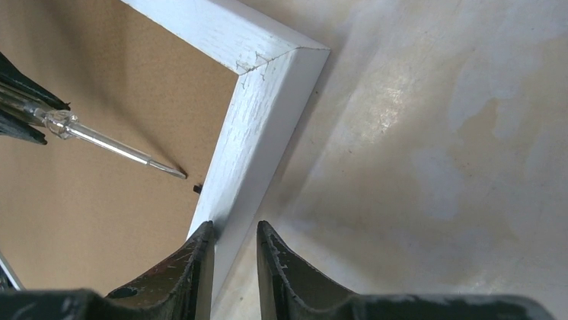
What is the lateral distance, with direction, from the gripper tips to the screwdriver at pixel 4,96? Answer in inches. 4.5in to the left.
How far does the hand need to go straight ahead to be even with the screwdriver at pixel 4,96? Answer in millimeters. 54mm.
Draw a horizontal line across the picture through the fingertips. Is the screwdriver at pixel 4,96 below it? No.
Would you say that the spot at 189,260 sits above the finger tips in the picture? No.
